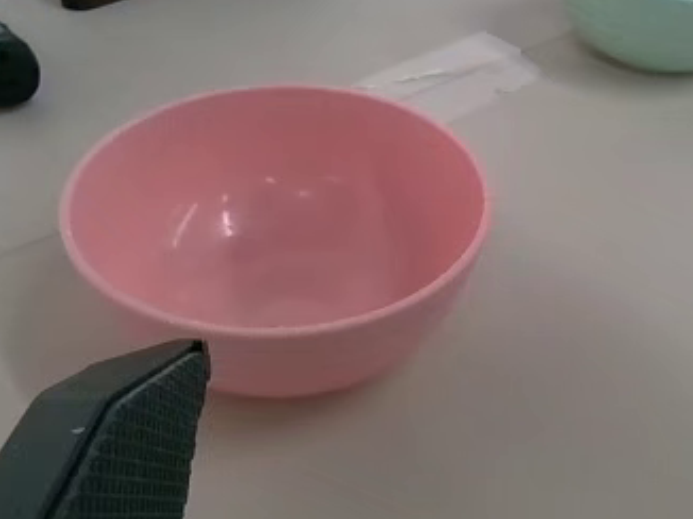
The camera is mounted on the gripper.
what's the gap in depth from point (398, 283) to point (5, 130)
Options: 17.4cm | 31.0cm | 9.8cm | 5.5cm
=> 9.8cm
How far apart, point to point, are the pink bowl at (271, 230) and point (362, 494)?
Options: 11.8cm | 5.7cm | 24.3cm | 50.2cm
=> 11.8cm
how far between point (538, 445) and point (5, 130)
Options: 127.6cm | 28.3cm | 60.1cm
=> 28.3cm
